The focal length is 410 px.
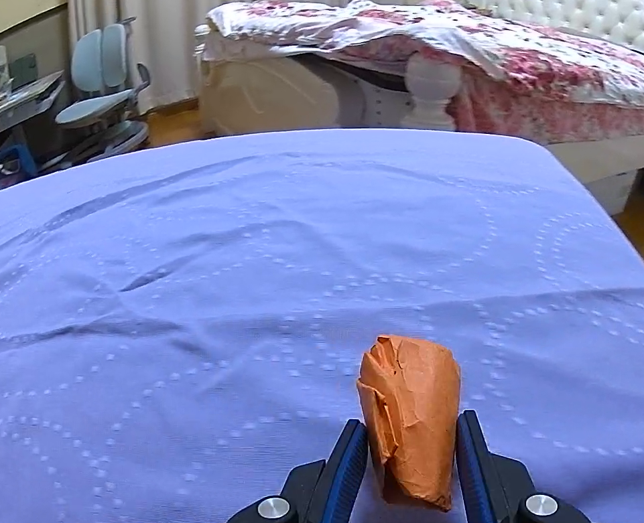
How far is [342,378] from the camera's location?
16.7cm

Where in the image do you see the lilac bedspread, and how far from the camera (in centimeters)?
[204, 292], 21.9 centimeters

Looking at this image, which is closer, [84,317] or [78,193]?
[84,317]

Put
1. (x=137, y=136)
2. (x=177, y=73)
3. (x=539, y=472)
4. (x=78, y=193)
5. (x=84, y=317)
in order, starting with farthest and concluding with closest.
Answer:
1. (x=177, y=73)
2. (x=137, y=136)
3. (x=78, y=193)
4. (x=84, y=317)
5. (x=539, y=472)

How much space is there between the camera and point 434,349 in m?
0.119

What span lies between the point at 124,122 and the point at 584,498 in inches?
106.08

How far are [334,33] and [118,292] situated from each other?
0.806m

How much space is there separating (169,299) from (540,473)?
198 millimetres

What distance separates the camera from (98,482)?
133 millimetres

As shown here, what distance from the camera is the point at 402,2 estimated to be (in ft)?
9.464

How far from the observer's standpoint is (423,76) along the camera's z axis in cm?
60.4

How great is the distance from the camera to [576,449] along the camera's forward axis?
12.4 cm

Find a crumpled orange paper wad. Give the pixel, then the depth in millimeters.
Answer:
[411,417], 102 millimeters

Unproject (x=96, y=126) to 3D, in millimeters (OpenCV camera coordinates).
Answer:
(-1440, -885, 2214)

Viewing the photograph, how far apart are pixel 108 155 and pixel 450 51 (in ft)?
6.533

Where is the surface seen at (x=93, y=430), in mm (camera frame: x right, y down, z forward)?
(-107, 68, 153)

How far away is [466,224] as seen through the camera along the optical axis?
0.832 ft

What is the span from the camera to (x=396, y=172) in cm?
31.7

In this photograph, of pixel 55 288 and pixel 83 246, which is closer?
pixel 55 288
